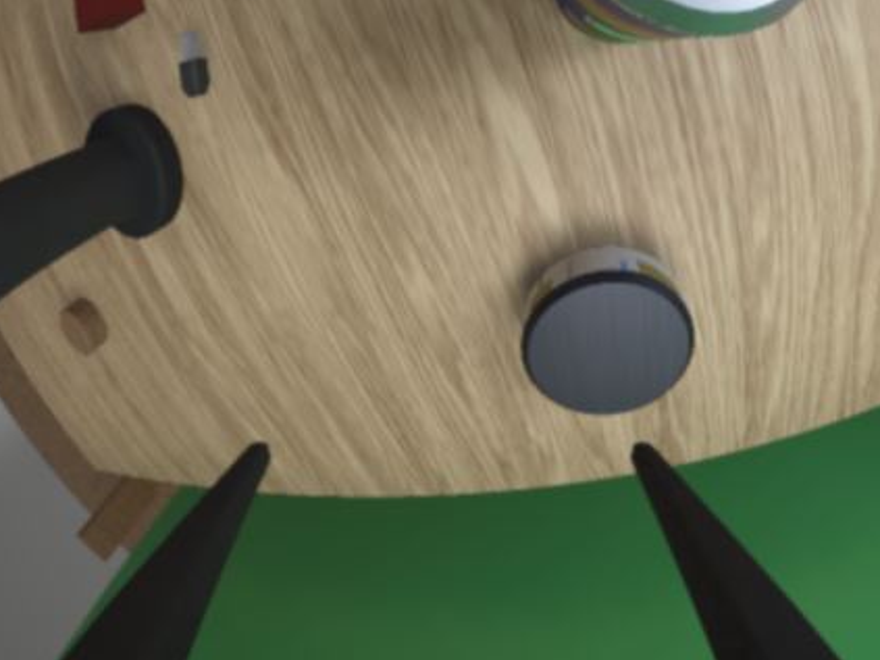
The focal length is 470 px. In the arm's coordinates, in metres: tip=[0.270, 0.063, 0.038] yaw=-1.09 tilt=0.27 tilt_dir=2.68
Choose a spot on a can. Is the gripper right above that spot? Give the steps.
Can: pixel (606, 332)
Spot straight below the gripper: (508, 249)
Gap right in the picture ≈ 0.050 m
Gap up in the picture ≈ -0.021 m
Picture right, in the arm's axes = (cos(yaw), sin(yaw)) = (cos(-1.09), sin(-1.09)) = (0.462, -0.887)
Picture up, in the arm's axes = (-sin(yaw), cos(yaw)) = (0.887, 0.462)
Move = gap right * picture right + gap up * picture up = 0.050 * (0.462, -0.887) + (-0.021) * (0.887, 0.462) = (0.004, -0.054) m
New position = tip + move = (0.270, 0.063) + (0.004, -0.054) = (0.274, 0.009) m
Distance to move = sqrt(0.004^2 + (-0.054)^2) = 0.054 m
Lined up (within 0.02 m)? 0.054 >= 0.02, so no
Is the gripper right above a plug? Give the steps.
Plug: pixel (194, 65)
Spot straight below the gripper: (508, 249)
Gap right in the picture ≈ -0.168 m
Gap up in the picture ≈ 0.099 m
Picture right, in the arm's axes = (cos(yaw), sin(yaw)) = (cos(-1.09), sin(-1.09)) = (0.462, -0.887)
Picture up, in the arm's axes = (-sin(yaw), cos(yaw)) = (0.887, 0.462)
Move = gap right * picture right + gap up * picture up = -0.168 * (0.462, -0.887) + 0.099 * (0.887, 0.462) = (0.010, 0.195) m
New position = tip + move = (0.270, 0.063) + (0.010, 0.195) = (0.280, 0.258) m
Distance to move = sqrt(0.010^2 + 0.195^2) = 0.195 m
Lined up (within 0.02 m)? 0.195 >= 0.02, so no
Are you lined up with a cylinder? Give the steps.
Cylinder: pixel (84, 325)
Spot straight below the gripper: (508, 249)
Gap right in the picture ≈ -0.358 m
Gap up in the picture ≈ -0.095 m
Picture right, in the arm's axes = (cos(yaw), sin(yaw)) = (cos(-1.09), sin(-1.09)) = (0.462, -0.887)
Picture up, in the arm's axes = (-sin(yaw), cos(yaw)) = (0.887, 0.462)
Move = gap right * picture right + gap up * picture up = -0.358 * (0.462, -0.887) + (-0.095) * (0.887, 0.462) = (-0.250, 0.274) m
New position = tip + move = (0.270, 0.063) + (-0.250, 0.274) = (0.020, 0.337) m
Distance to move = sqrt((-0.250)^2 + 0.274^2) = 0.371 m
Lined up (within 0.02 m)? 0.371 >= 0.02, so no
